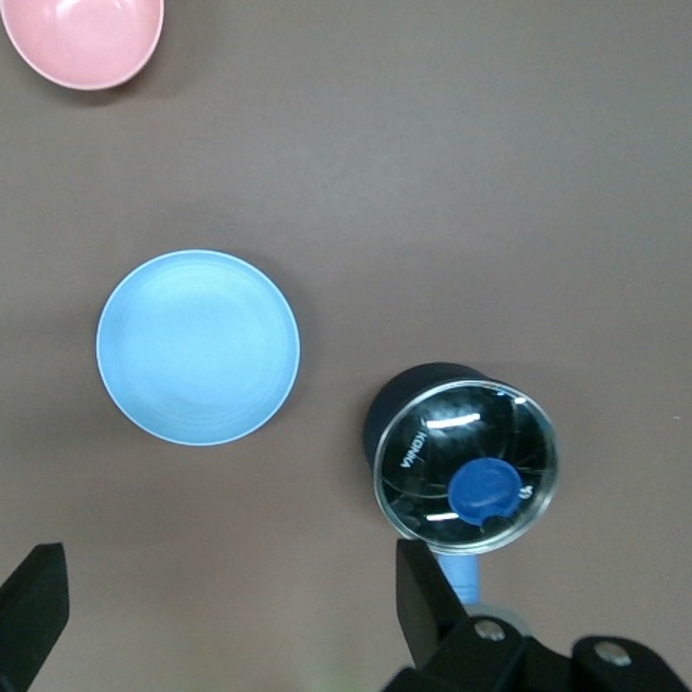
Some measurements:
Question: What distance lies between the blue plate @ (198, 348) and the tips of the gripper?
Answer: 0.410 metres

